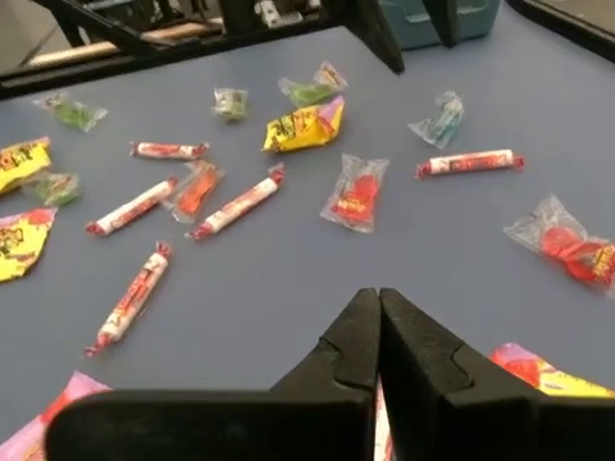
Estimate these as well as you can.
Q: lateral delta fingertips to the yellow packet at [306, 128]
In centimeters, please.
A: left 4.2 cm
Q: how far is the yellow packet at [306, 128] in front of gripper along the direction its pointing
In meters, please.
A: 0.278 m
